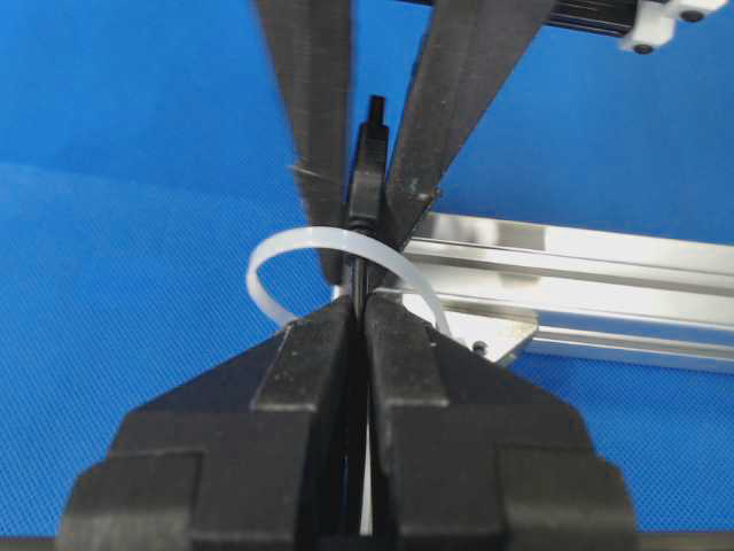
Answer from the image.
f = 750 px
Please tell me the depth of the surface at (x=655, y=137) as seen from the camera. No need to be exact. 28 cm.
Which one is deeper in the image, the surface at (x=237, y=148) or the surface at (x=41, y=483)? The surface at (x=237, y=148).
Seen from the camera, which is farther off, the surface at (x=227, y=301) or the surface at (x=147, y=437)? The surface at (x=227, y=301).
What's the z-distance of the surface at (x=553, y=436) from the camera? No need to be exact. 9 cm.
